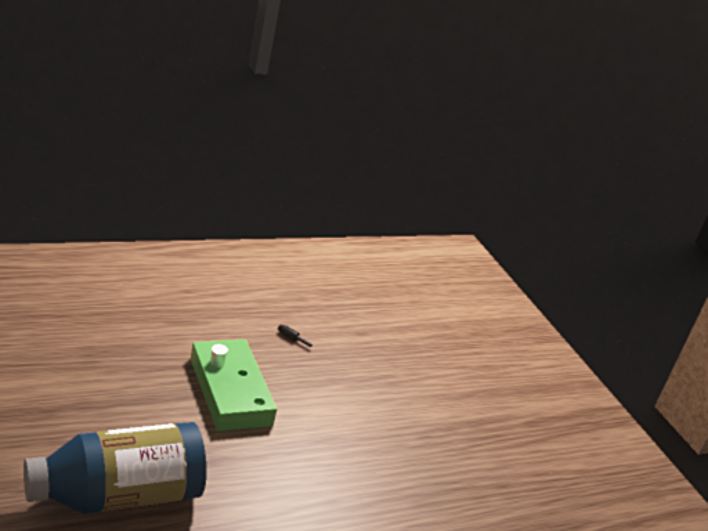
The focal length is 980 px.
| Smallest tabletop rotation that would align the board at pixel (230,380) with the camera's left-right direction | 69° |
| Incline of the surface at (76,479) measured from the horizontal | 59° |
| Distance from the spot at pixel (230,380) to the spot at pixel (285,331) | 0.11 m |
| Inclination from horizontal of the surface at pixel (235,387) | 0° |
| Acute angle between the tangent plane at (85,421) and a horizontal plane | 0° |
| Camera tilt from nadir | 59° |
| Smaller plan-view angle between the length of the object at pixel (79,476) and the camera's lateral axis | 23° |
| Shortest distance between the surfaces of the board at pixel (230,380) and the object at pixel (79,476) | 0.05 m |
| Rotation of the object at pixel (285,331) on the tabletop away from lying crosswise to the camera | 33° |
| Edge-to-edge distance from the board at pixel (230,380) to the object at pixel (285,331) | 0.05 m |
